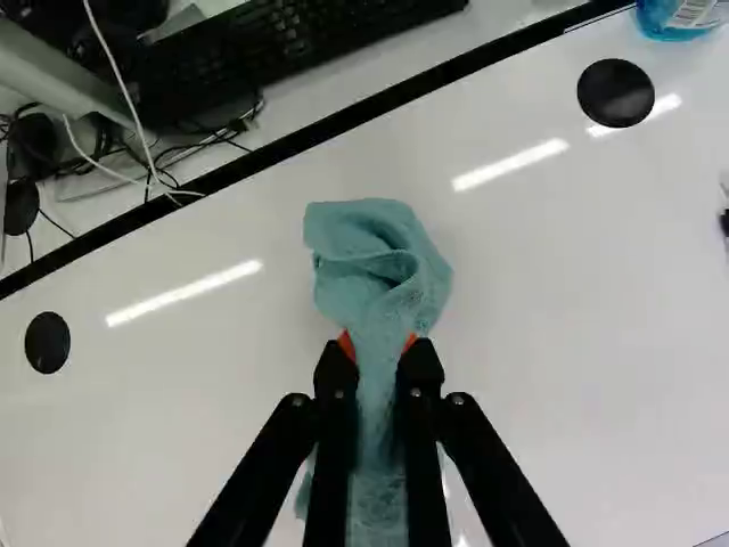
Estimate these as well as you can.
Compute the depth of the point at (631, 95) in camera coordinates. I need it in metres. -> 0.313
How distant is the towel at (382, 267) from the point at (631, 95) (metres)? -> 0.400
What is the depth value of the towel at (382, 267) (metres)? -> 0.163
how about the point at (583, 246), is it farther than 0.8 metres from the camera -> No
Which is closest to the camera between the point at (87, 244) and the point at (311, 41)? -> point at (311, 41)
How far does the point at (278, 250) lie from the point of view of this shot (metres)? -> 0.352
